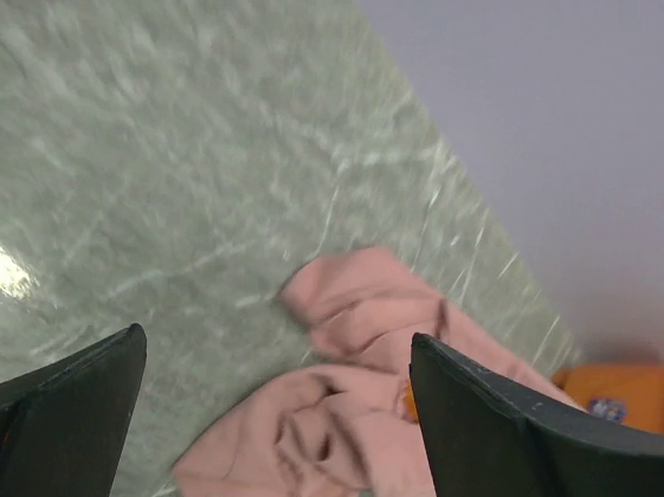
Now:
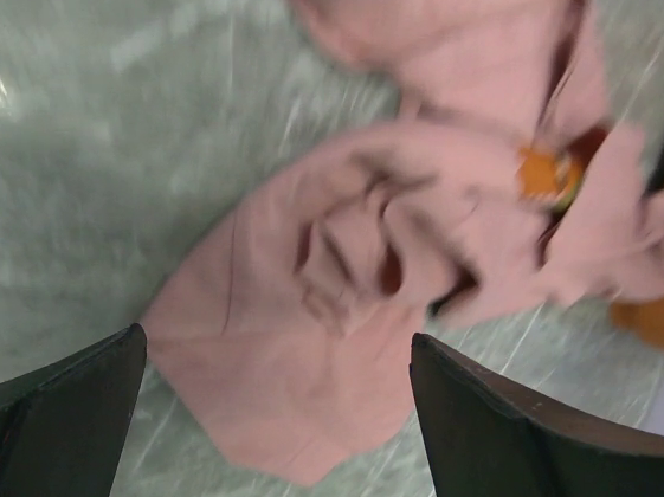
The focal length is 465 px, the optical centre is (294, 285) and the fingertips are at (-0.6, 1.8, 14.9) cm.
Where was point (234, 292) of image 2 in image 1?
[239, 449]
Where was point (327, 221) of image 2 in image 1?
[294, 414]
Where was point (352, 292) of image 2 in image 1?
[307, 465]
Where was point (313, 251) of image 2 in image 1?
[285, 432]
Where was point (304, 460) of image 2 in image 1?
out of view
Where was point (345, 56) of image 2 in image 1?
[313, 327]
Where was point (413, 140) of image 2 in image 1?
[343, 372]
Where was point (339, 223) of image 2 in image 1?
[301, 416]
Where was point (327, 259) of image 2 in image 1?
[293, 438]
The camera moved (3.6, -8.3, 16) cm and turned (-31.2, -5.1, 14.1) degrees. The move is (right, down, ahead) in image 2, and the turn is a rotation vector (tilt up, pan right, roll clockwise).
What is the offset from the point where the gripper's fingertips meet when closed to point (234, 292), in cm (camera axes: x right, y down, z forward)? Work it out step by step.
In image 1: (239, 449)
Lens distortion: small
Corrected for the turn = (239, 449) rotated by (31.2, 5.1, -14.1) degrees = (291, 193)
Parallax in y = 193 - 292 = -99 px
Pixels from centre = 193 - 285 = -92 px
Depth = (focal length * move down - pixels from centre * move ahead) / parallax = (465 * (-8.3) - (-92) * 16) / (-99) = (-3859.5 - (-1472)) / (-99) = -2387.5 / (-99) = 24.1 cm
Right of the camera = (x - centre x) * depth / focal length = (234 - 294) * 24.1 / 465 = -3.1 cm
Down from the camera = (y - centre y) * depth / focal length = (292 - 285) * 24.1 / 465 = 0.4 cm
Offset = (right, down, depth) - fingertips = (-3.1, 0.4, 24.1) - (-0.6, 1.8, 14.9) = (-2.5, -1.4, 9.2) cm
Between the fingers? no
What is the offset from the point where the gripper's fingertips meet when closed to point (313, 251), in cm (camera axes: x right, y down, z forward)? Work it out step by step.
In image 1: (285, 432)
Lens distortion: small
Corrected for the turn = (285, 432) rotated by (31.2, 5.1, -14.1) degrees = (331, 167)
Parallax in y = 167 - 251 = -84 px
Pixels from centre = 167 - 285 = -118 px
Depth = (focal length * move down - pixels from centre * move ahead) / parallax = (465 * (-8.3) - (-118) * 16) / (-84) = (-3859.5 - (-1888)) / (-84) = -1971.5 / (-84) = 23.5 cm
Right of the camera = (x - centre x) * depth / focal length = (313 - 294) * 23.5 / 465 = 1.0 cm
Down from the camera = (y - centre y) * depth / focal length = (251 - 285) * 23.5 / 465 = -1.7 cm
Offset = (right, down, depth) - fingertips = (1.0, -1.7, 23.5) - (-0.6, 1.8, 14.9) = (1.6, -3.5, 8.6) cm
Between the fingers? no
